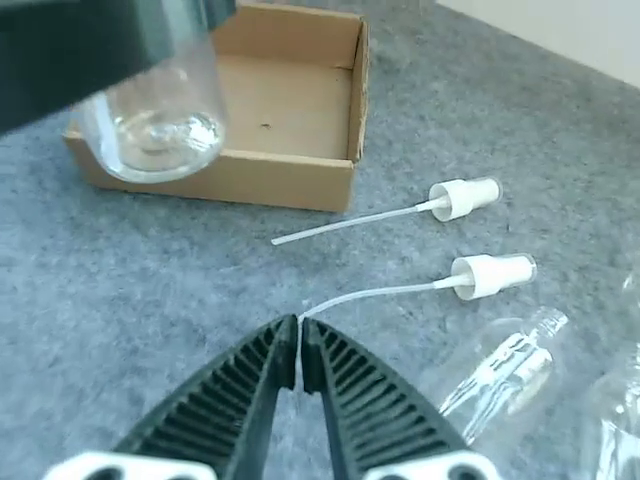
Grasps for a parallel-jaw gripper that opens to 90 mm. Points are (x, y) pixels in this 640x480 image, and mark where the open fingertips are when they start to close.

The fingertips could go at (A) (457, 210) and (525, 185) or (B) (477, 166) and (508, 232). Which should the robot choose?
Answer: B

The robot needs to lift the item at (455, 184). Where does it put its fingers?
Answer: [[428, 181], [455, 237]]

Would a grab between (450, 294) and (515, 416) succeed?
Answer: No

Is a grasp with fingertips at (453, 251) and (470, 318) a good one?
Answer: Yes

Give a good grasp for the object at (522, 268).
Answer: [[463, 247], [493, 318]]

